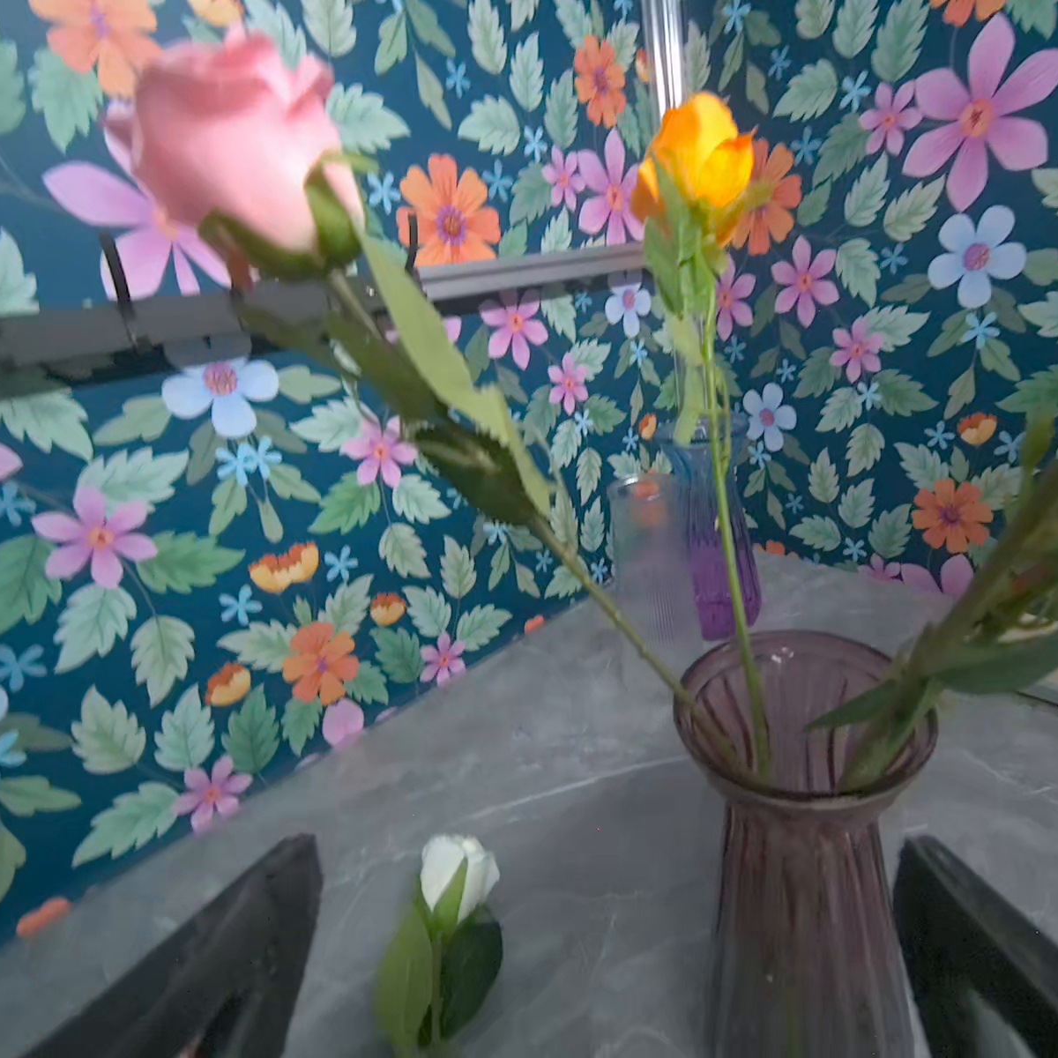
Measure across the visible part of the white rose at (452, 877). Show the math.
Actual span ≈ 5.1 cm
Edge pixels: (424, 848), (479, 904)
Apparent span = √((479 − 424)² + (904 − 848)²) = 78 px
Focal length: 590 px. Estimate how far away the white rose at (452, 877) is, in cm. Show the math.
Depth = focal length × actual span ÷ apparent span = 590 × 5.1 ÷ 78 = 38.6 cm
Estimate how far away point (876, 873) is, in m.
0.235
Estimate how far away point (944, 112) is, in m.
0.589
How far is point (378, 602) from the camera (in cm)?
64.1
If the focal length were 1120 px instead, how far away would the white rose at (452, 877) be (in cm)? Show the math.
Depth = focal length × actual span ÷ apparent span = 1120 × 5.1 ÷ 78 = 73.2 cm
